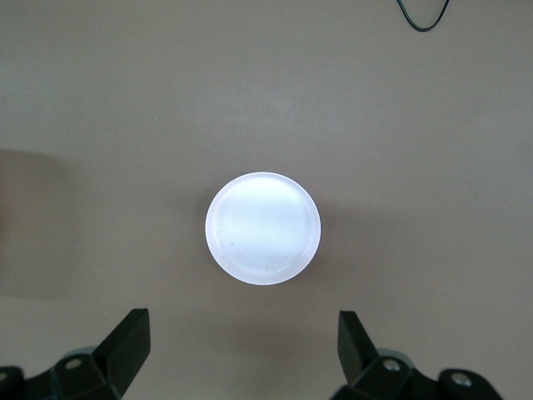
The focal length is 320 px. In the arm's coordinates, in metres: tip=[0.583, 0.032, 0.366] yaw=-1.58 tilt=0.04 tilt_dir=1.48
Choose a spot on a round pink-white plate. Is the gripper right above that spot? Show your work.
Round pink-white plate: at (263, 227)
Where the gripper would land: (269, 212)
Offset right in the image ≈ -0.010 m
Offset up in the image ≈ -0.024 m
Image right, in the arm's axes = (cos(yaw), sin(yaw)) = (cos(-1.58), sin(-1.58)) = (-0.009, -1.000)
Image up, in the arm's axes = (-sin(yaw), cos(yaw)) = (1.000, -0.009)
Move = offset right · image right + offset up · image up = -0.010 · (-0.009, -1.000) + (-0.024) · (1.000, -0.009) = (-0.024, 0.010) m
Target = tip + move = (0.583, 0.032) + (-0.024, 0.010) = (0.559, 0.042) m
Distance to move = √((-0.024)² + 0.010²) = 0.026 m
Lined up (within 0.02 m)? 0.026 ≥ 0.02, so no
